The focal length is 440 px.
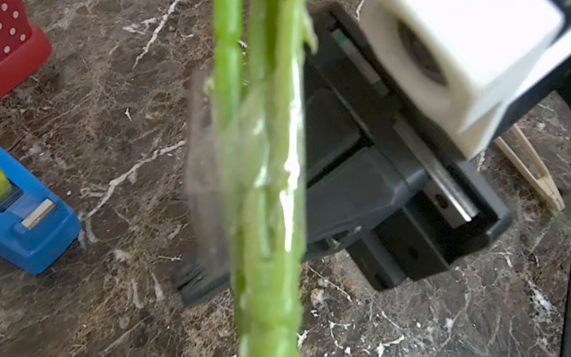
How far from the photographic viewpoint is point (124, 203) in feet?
1.263

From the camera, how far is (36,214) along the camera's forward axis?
1.040ft

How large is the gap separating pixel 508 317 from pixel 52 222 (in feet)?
1.251

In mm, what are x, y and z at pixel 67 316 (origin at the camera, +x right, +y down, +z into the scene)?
(-163, 96, 323)

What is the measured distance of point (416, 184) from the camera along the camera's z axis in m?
0.152

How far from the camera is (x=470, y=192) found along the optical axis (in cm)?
15.6

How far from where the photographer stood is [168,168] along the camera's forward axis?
0.414 meters

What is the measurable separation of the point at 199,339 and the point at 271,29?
302mm

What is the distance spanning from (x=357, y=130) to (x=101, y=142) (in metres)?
0.339

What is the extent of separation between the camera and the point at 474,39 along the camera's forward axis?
78mm

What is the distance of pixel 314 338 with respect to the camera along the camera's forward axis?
345 millimetres

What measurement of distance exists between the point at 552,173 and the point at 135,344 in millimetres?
456

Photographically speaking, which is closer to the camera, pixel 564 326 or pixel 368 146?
pixel 368 146

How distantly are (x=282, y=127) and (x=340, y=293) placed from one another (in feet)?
1.069

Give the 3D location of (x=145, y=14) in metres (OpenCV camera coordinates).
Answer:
(-0.178, -0.195, 0.545)

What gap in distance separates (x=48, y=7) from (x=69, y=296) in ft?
1.190

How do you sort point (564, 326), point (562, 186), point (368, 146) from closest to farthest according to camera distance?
point (368, 146)
point (564, 326)
point (562, 186)

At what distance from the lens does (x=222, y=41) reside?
68mm

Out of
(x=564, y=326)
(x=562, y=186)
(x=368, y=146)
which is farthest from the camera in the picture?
(x=562, y=186)

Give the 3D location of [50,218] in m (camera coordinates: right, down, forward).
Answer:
(-0.179, 0.028, 0.328)

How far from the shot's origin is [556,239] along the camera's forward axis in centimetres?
44.6

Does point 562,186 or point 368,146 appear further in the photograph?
point 562,186
